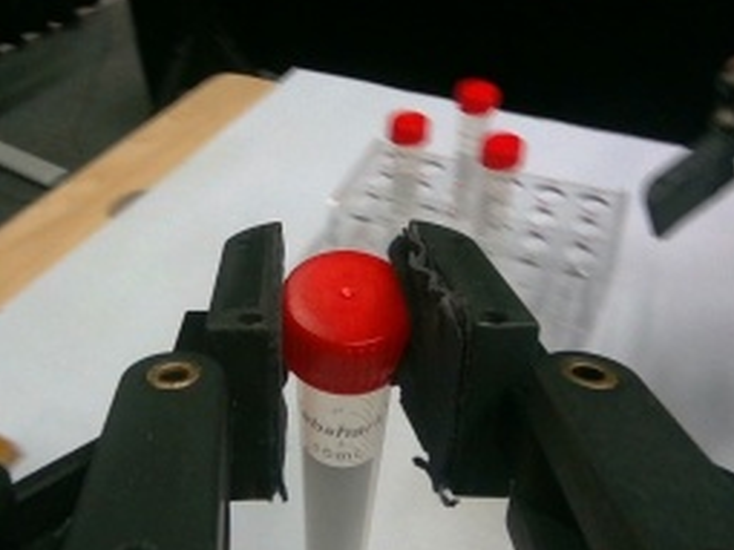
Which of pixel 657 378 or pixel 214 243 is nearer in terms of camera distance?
pixel 657 378

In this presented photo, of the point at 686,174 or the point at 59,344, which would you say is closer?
the point at 686,174

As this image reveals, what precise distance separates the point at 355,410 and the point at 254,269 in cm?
2.5

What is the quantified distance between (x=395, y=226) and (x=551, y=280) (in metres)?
0.087

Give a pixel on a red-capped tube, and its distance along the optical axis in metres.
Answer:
(341, 416), 0.093 metres

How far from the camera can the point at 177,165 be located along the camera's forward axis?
1.806ft

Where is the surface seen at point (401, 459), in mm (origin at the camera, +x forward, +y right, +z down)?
(327, 16, 94)

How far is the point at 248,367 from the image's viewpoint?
0.075 metres

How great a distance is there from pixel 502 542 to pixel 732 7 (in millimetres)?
807

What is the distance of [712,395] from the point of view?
0.367 meters

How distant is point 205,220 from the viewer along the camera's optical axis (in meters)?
0.464

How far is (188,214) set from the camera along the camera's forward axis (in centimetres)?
46.9

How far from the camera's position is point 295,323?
0.273 ft

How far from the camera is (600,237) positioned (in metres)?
0.353

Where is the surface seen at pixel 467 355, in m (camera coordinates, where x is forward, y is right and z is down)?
(0.074, 0.011, 0.009)

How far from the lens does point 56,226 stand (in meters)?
0.484

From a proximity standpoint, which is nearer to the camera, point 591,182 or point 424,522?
point 424,522
